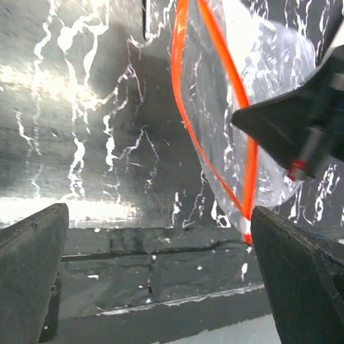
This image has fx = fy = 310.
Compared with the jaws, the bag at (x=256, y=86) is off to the right.
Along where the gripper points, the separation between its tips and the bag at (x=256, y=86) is 0.293 m.
